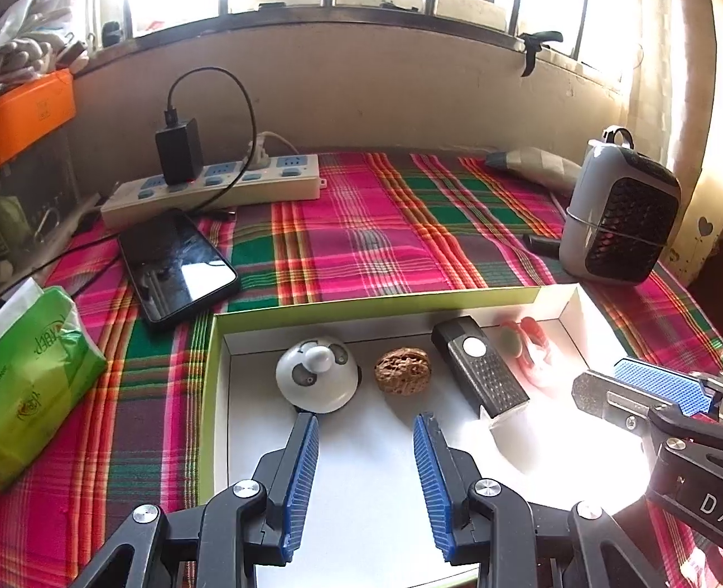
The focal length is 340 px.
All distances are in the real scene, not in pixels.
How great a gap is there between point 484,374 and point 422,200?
0.242 metres

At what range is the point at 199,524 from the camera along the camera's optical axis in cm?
6.2

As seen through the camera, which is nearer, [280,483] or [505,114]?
[280,483]

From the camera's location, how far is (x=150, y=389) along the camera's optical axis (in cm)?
17.3

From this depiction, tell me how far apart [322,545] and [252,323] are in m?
0.118

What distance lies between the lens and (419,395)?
181 mm

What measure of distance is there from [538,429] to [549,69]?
0.556 m

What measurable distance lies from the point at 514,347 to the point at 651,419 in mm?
126

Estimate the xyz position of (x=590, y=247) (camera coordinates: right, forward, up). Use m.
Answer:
(0.194, 0.245, 0.046)

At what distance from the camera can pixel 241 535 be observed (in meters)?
0.057

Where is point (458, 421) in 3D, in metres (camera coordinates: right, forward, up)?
(0.052, 0.170, -0.067)

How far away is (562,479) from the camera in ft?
0.470

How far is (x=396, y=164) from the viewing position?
438 millimetres

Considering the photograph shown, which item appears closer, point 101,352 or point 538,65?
point 101,352

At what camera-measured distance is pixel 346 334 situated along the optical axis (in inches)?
7.82

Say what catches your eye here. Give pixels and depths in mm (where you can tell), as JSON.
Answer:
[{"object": "phone", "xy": [177, 266], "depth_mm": 244}, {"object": "green tissue pack", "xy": [25, 386]}, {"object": "white round panda gadget", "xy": [317, 374], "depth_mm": 167}, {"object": "walnut", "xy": [402, 372], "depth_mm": 166}, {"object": "pink clip", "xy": [528, 349], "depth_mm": 190}]

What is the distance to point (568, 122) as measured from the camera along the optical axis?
0.480 m

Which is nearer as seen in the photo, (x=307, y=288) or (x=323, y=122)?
(x=307, y=288)
